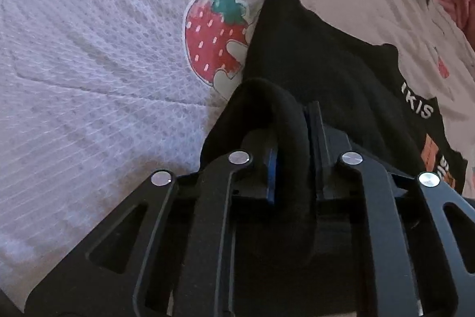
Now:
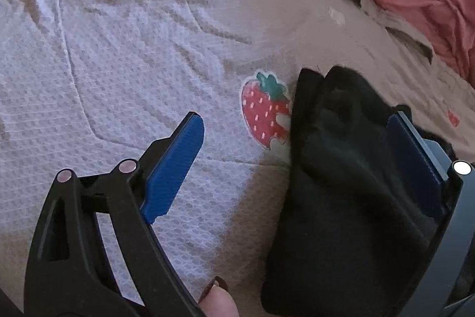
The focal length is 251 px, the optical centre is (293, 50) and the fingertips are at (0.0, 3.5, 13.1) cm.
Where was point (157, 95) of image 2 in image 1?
[84, 18]
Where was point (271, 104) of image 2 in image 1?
[224, 27]
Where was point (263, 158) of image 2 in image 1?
[203, 96]
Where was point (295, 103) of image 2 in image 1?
[256, 29]
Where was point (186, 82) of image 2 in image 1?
[119, 1]
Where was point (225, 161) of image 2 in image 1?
[154, 100]
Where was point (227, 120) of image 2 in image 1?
[163, 47]
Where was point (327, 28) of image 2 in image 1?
out of view
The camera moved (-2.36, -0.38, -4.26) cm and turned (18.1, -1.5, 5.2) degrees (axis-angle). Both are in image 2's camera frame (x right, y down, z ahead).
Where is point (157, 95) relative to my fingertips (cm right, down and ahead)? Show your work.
Same point in image 1: (84, 18)
Lens distortion: too large to triangulate
Depth ≈ 14.7 cm
Right of the camera ≈ -9.0 cm
Down from the camera ≈ 3.0 cm
Offset = (right, down, depth) − fingertips = (-9.0, 3.0, 14.7) − (0.0, 3.5, 13.1) = (-9.0, -0.5, 1.6) cm
Would the fingertips close on that exact spot? no
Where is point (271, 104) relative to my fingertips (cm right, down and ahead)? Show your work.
Same point in image 1: (224, 27)
Lens distortion: small
Corrected for the turn = (224, 27) rotated by (-18.1, 1.5, -5.2) degrees = (231, 113)
Shift in x = 231 − 271 = -40 px
Pixels from centre = 231 − 293 = -62 px
Depth = (focal length × move right − pixels from centre × move ahead) ÷ shift = (251 × (-2.36) − (-62) × (-4.26)) ÷ (-40) = (-592.36 − 264.12) ÷ (-40) = -856.48 ÷ (-40) = 21.4 cm
Right of the camera = (x − centre x) × depth ÷ focal length = (271 − 293) × 21.4 ÷ 251 = -1.9 cm
Down from the camera = (y − centre y) × depth ÷ focal length = (104 − 50) × 21.4 ÷ 251 = 4.6 cm
Offset = (right, down, depth) − fingertips = (-1.9, 4.6, 21.4) − (0.0, 3.5, 13.1) = (-1.9, 1.1, 8.3) cm
Would the fingertips close on that exact spot? no
